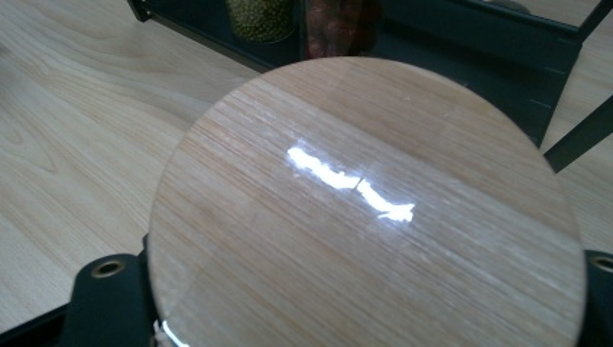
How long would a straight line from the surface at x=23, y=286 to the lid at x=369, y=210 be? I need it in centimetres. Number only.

24.6

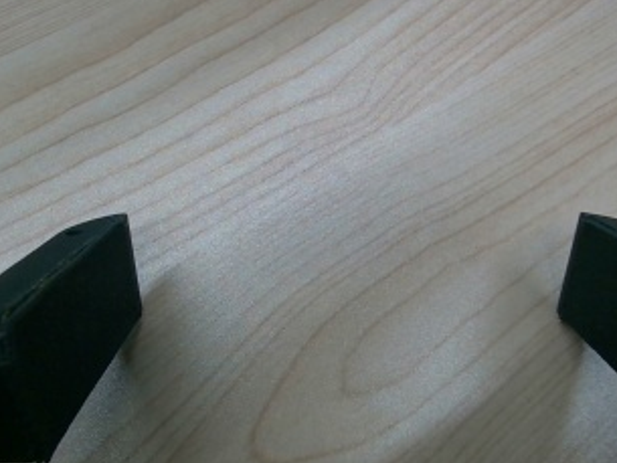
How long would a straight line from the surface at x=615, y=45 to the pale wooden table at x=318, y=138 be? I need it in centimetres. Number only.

6.8

